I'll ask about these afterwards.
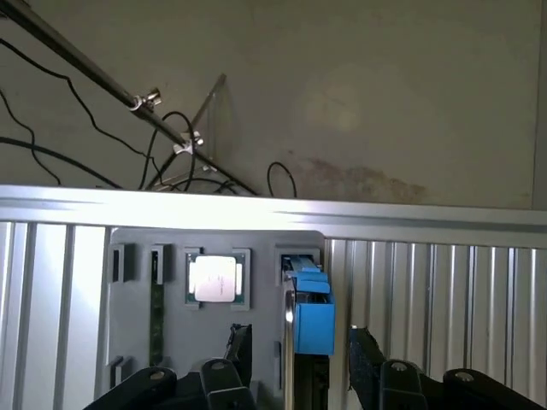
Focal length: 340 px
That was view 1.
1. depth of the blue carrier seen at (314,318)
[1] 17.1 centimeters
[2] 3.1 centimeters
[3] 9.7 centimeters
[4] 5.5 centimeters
[1]
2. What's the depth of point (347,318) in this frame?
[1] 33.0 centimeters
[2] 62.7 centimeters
[1]
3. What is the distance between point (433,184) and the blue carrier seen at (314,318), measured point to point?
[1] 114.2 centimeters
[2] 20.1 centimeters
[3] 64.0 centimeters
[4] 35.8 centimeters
[1]
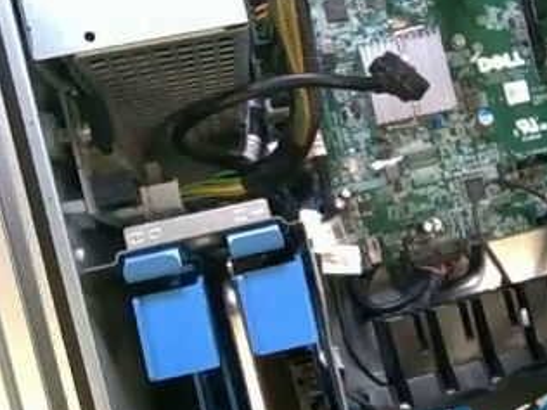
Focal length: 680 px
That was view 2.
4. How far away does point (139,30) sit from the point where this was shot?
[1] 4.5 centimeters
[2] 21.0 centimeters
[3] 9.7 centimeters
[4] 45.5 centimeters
[2]
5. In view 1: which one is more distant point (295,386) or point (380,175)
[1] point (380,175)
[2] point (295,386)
[1]
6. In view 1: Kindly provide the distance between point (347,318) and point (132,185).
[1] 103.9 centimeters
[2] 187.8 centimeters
[1]
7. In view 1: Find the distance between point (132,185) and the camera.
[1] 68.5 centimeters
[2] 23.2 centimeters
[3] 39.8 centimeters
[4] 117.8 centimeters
[4]
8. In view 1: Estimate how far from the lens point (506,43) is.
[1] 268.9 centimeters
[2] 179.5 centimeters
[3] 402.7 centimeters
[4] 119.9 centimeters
[4]
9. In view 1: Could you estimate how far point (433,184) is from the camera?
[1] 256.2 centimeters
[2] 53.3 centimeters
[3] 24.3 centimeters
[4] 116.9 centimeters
[4]
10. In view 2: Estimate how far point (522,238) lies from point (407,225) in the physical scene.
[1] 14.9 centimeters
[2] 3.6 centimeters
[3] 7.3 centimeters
[3]
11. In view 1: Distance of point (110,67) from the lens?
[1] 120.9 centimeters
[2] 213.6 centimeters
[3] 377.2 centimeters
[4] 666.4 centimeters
[1]
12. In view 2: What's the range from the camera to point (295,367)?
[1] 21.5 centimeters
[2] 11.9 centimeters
[1]
